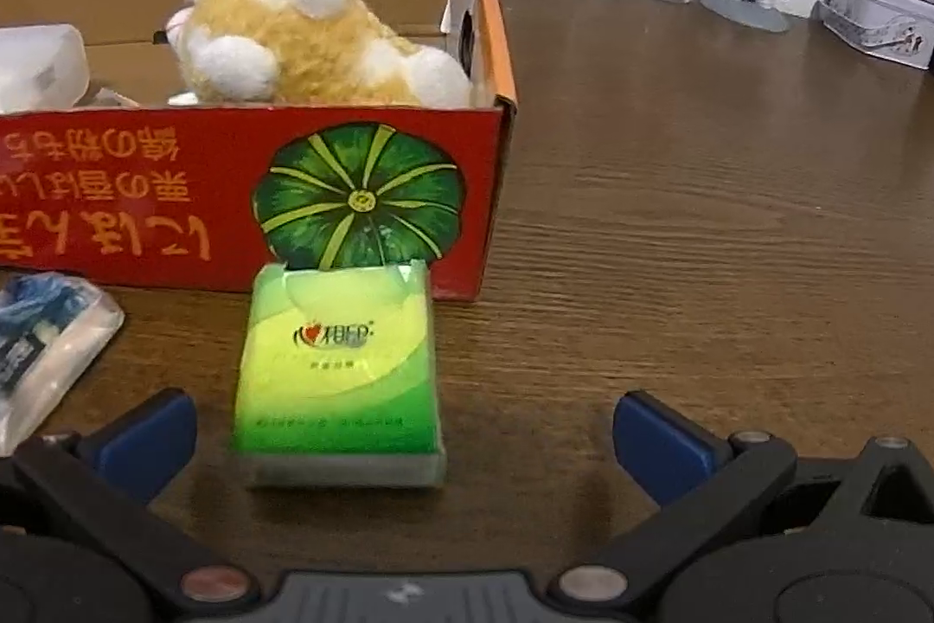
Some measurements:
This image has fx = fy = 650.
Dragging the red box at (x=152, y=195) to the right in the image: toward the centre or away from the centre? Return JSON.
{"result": "toward the centre"}
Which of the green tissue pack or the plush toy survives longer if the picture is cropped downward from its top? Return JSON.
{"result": "the green tissue pack"}
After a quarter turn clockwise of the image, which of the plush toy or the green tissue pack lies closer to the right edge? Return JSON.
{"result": "the plush toy"}
